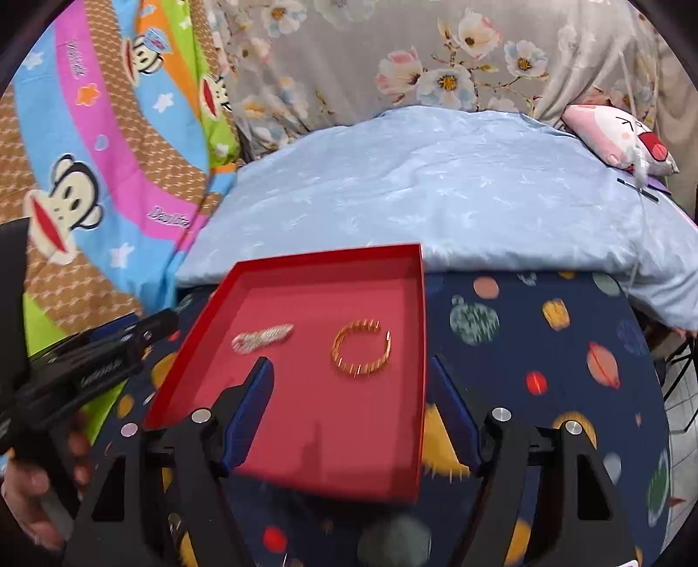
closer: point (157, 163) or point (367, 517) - point (367, 517)
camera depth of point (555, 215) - 30.1 cm
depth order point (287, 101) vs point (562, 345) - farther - point (287, 101)
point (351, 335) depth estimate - 27.1 cm
